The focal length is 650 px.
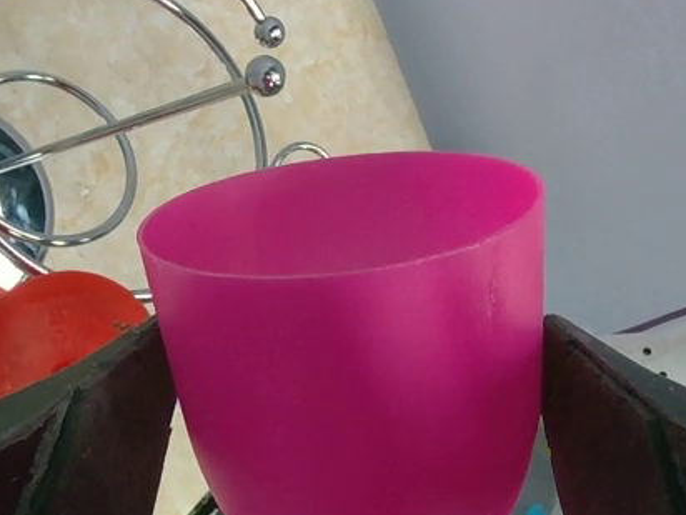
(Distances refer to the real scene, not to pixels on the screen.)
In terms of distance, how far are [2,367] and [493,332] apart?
0.173m

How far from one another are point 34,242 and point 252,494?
0.382 m

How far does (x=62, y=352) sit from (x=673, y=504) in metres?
0.201

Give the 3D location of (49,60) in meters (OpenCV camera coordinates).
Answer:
(-0.214, -0.143, 0.473)

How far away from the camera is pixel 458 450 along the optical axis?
0.362 ft

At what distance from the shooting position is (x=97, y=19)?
1.651 ft

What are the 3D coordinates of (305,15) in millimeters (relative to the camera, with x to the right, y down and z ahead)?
(-39, -254, 681)

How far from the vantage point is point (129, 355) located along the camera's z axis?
0.119 m

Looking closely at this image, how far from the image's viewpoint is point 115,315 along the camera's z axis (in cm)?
24.2

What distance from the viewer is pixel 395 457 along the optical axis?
10.5cm

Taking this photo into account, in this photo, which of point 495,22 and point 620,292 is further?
point 620,292

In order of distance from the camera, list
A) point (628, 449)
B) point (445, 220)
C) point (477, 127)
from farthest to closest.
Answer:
1. point (477, 127)
2. point (445, 220)
3. point (628, 449)

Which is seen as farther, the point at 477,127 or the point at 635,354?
the point at 477,127

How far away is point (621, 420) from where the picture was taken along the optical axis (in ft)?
0.323

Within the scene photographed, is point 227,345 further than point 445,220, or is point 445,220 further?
point 445,220

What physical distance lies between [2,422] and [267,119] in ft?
1.861

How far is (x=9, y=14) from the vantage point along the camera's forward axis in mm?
453

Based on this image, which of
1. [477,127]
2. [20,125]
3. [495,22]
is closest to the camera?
[20,125]

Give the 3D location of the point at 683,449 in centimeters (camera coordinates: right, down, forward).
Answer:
(4.2, 2.4, 8.0)

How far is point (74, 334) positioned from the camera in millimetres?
230

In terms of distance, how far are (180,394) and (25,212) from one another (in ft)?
1.194

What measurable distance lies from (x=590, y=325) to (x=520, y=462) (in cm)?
86.5

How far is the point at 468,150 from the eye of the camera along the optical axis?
88.9 centimetres
